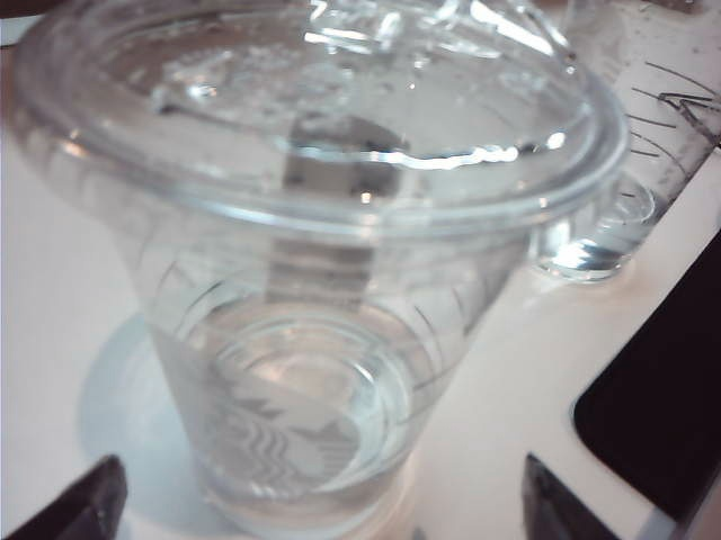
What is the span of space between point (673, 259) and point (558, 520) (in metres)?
0.25

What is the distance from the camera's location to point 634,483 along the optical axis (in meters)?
0.17

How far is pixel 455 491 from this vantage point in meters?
0.17

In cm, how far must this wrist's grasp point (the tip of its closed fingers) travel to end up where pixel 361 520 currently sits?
7.2

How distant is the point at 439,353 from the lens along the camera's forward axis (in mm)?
210

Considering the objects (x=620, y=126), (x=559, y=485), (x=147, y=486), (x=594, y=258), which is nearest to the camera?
(x=559, y=485)

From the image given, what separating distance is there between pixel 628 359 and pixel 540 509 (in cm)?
15.3

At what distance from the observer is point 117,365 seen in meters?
0.18

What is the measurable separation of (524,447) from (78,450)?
0.15 m

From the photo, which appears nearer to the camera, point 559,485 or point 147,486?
point 559,485

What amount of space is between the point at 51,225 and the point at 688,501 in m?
0.28

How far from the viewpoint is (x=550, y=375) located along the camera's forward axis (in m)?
0.21

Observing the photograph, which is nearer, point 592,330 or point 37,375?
point 37,375

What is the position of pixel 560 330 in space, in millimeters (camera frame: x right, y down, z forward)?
(85, 26, 230)

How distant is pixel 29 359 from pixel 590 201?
0.23 meters

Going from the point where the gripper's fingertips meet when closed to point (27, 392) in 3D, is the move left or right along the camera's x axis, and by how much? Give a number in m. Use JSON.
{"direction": "left", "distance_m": 0.106}

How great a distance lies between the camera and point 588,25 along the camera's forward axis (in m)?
0.19

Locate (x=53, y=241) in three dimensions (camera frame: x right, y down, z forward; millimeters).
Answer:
(-140, -13, 227)

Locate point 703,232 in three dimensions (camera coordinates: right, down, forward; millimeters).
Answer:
(200, -23, 308)

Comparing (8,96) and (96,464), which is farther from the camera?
(8,96)

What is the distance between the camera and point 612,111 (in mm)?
204

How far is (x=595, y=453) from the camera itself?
18.1 cm

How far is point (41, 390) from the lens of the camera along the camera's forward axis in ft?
0.57

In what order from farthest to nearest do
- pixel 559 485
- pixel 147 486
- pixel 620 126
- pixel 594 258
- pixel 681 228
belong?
1. pixel 681 228
2. pixel 594 258
3. pixel 620 126
4. pixel 147 486
5. pixel 559 485

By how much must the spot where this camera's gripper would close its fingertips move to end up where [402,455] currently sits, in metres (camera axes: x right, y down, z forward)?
(0.020, 0.024, 0.078)

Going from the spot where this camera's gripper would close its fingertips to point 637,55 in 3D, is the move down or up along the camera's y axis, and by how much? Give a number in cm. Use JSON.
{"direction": "up", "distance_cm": 11.6}

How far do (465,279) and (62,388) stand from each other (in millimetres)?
171
